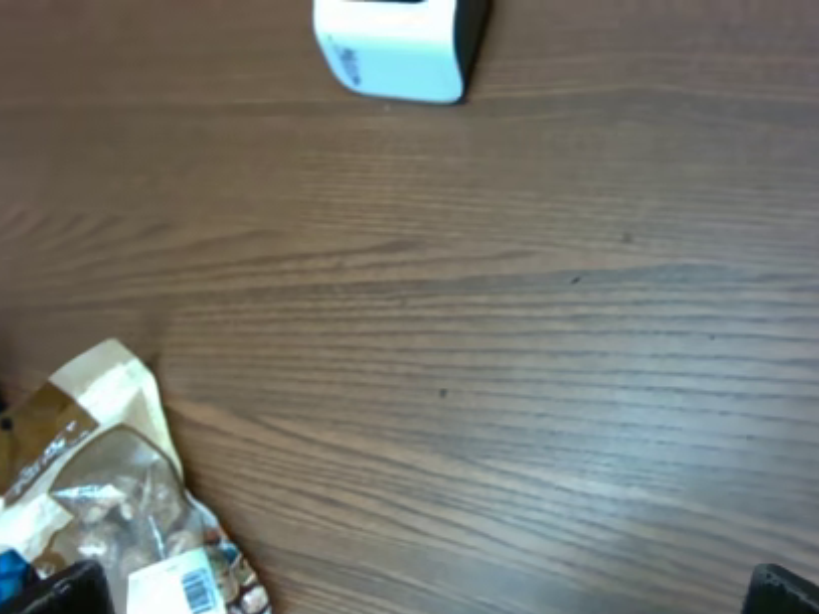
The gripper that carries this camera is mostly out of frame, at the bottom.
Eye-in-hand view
TCP approach distance the bag at (87, 502): 234 mm
the bag at (87, 502) offset left or right of the fingertips: 196 mm to the left
the white barcode label at (180, 590) ahead of fingertips along the gripper's pointing direction: 199 mm
